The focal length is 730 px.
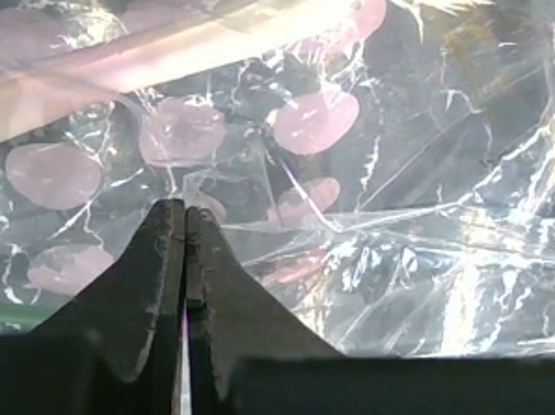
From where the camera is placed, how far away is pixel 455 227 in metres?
0.251

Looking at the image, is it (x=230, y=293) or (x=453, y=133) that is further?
(x=453, y=133)

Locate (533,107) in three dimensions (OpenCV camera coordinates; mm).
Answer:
(80, -32, 236)

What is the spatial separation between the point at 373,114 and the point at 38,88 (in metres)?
0.106

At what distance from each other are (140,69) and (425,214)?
11.1cm

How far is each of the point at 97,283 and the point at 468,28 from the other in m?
0.166

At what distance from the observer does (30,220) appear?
0.206 metres

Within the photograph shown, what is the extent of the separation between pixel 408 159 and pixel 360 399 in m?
0.210

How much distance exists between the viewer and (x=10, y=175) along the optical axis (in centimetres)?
19.6

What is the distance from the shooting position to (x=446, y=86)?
0.759 ft

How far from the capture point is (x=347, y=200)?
0.241 metres

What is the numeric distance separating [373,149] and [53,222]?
0.103 m

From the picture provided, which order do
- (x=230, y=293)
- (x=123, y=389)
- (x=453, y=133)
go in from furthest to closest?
(x=453, y=133) > (x=230, y=293) > (x=123, y=389)

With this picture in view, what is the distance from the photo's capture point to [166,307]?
9.0cm

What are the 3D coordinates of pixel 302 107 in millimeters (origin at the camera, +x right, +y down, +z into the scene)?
(7, -31, 223)

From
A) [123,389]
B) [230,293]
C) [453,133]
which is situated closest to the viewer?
[123,389]

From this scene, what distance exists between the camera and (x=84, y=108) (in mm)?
190

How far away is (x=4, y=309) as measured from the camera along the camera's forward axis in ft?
0.695

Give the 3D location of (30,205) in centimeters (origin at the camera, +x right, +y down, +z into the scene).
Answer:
(-7.1, 0.0, 20.4)

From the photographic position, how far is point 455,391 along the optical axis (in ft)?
0.115

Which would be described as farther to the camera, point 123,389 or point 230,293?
point 230,293
